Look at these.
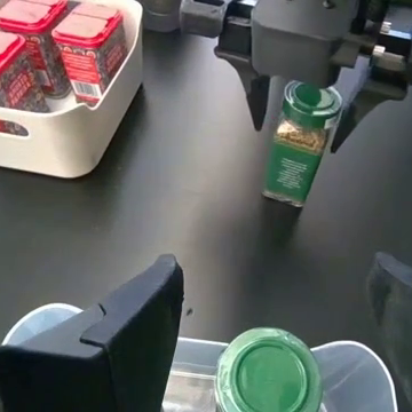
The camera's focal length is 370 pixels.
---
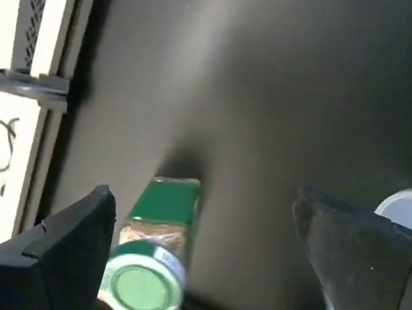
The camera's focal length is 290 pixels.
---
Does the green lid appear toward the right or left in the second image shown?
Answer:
Left
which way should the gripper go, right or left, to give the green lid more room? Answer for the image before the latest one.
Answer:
Left
